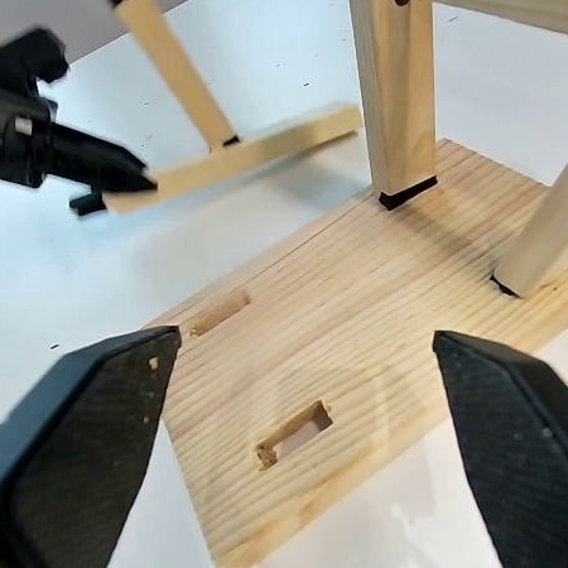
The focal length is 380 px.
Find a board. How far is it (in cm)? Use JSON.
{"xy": [307, 345], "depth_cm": 18.9}
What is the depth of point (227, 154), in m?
0.290
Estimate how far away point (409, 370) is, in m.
0.169
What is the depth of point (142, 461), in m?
0.082
